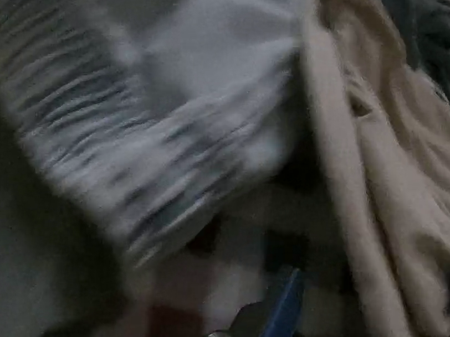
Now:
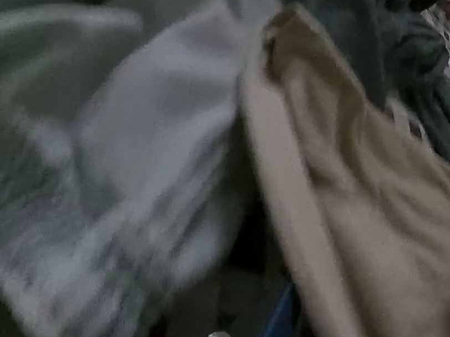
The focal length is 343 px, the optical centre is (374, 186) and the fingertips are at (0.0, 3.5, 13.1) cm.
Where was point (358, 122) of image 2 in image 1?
[396, 75]
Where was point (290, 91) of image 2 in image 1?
[339, 37]
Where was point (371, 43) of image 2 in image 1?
[406, 12]
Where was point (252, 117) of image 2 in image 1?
[309, 51]
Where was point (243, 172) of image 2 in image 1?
[302, 94]
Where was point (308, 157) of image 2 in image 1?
[353, 95]
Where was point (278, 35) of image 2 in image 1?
out of view
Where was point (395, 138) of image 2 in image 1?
[428, 95]
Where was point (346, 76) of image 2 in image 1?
[389, 29]
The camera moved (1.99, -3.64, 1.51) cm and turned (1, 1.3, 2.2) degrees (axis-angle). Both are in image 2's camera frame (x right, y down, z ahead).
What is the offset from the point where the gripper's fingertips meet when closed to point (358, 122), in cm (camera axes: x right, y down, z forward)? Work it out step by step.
Same point in image 1: (396, 75)
Lens distortion: too large to triangulate
Estimated depth ≈ 23.5 cm
Right of the camera = (x - centre x) × depth / focal length = (358 - 374) × 23.5 / 343 = -1.1 cm
Down from the camera = (y - centre y) × depth / focal length = (122 - 186) × 23.5 / 343 = -4.4 cm
Offset = (right, down, depth) - fingertips = (-1.1, -4.4, 23.5) - (0.0, 3.5, 13.1) = (-1.1, -7.9, 10.4) cm
Is that point where the fingertips would close? no
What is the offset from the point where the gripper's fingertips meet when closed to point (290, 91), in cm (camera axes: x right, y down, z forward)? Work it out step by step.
Same point in image 1: (339, 37)
Lens distortion: too large to triangulate
Estimated depth ≈ 18.5 cm
Right of the camera ≈ -4.8 cm
Down from the camera ≈ -5.4 cm
Offset = (right, down, depth) - fingertips = (-4.8, -5.4, 18.5) - (0.0, 3.5, 13.1) = (-4.8, -8.9, 5.4) cm
Is that point where the fingertips would close? no
